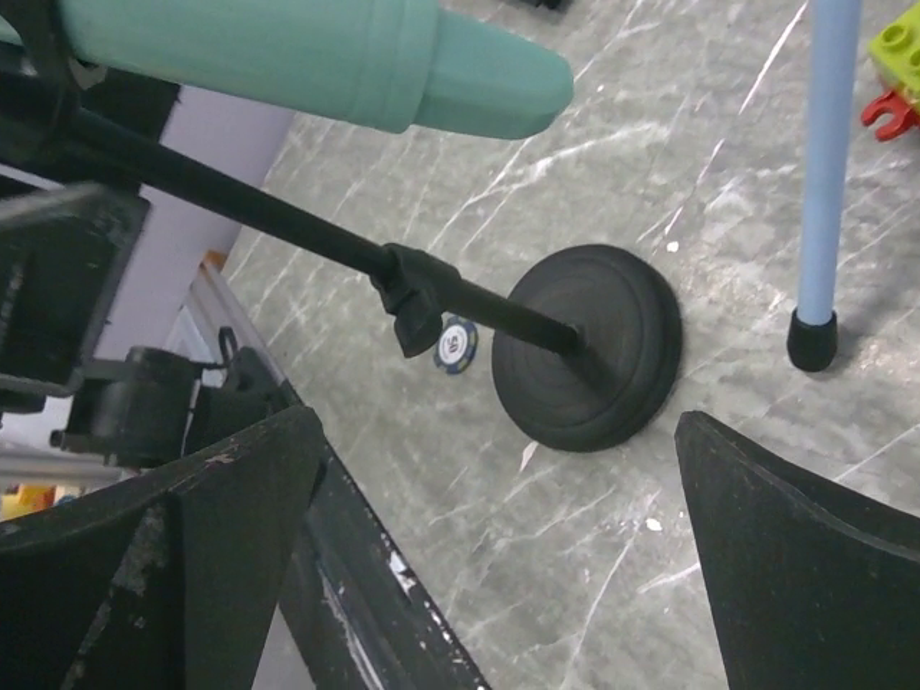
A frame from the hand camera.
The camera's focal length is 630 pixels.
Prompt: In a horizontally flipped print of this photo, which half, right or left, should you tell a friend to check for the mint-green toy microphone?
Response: right

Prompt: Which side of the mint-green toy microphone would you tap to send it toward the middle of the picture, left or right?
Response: left

